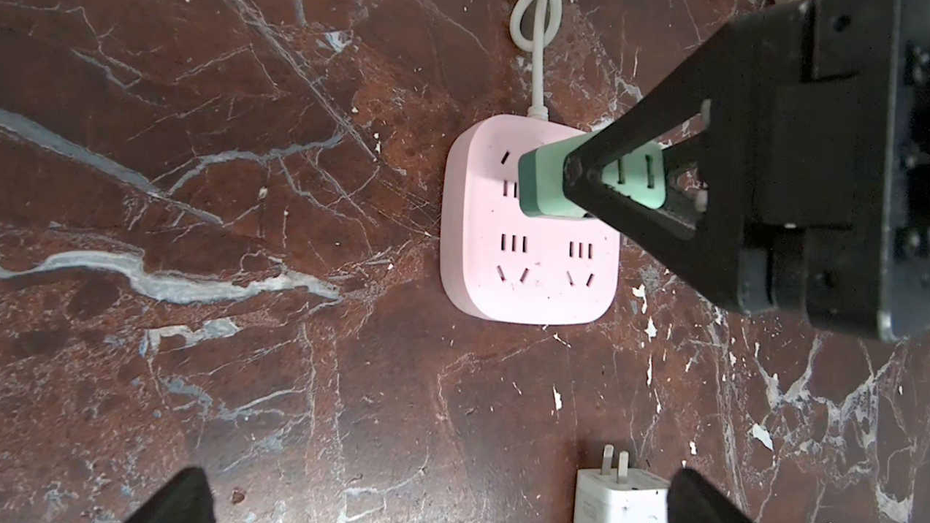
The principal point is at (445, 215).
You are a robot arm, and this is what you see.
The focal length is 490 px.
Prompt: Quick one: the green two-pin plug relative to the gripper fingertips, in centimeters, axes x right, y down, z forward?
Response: 7.3, -6.6, 9.2

